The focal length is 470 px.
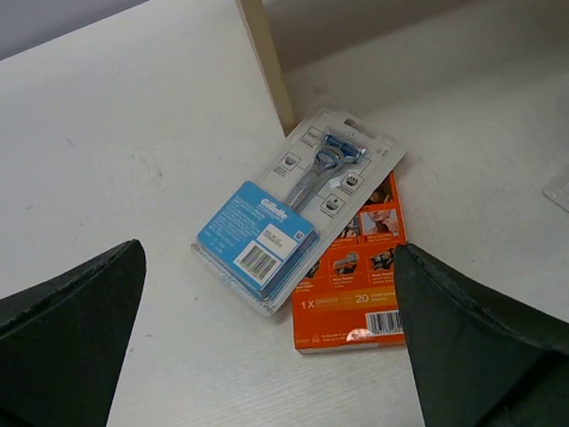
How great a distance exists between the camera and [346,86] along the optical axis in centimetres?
49.8

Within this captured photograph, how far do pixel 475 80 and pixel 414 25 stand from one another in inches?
4.00

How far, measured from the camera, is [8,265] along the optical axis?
0.482 m

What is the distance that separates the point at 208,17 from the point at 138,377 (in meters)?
0.431

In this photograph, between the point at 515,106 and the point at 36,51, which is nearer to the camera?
the point at 515,106

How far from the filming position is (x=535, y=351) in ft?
0.220

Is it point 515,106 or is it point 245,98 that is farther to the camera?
point 245,98

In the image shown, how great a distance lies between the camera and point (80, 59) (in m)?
0.600

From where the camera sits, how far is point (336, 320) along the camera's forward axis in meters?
0.368

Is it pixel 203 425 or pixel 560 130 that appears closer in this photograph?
pixel 203 425

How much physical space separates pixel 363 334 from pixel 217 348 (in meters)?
0.126

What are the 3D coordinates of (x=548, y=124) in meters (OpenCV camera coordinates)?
(0.247, -0.083, 0.432)

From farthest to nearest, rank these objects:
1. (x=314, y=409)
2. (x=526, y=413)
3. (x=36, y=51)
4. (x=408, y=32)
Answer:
1. (x=36, y=51)
2. (x=408, y=32)
3. (x=314, y=409)
4. (x=526, y=413)

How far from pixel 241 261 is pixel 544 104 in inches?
12.74

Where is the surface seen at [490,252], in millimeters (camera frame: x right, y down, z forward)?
(173, 32, 392)

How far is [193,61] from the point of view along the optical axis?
558mm

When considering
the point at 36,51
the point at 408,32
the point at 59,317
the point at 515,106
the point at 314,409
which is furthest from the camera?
the point at 36,51

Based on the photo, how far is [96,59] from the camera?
23.37 inches

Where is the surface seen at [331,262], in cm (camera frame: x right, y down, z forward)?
(3.8, 4.1, 39.0)

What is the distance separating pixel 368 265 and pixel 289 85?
23.4 cm

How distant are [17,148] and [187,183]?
23.4 cm

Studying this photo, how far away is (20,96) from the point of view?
23.23 inches

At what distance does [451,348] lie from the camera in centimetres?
9.9
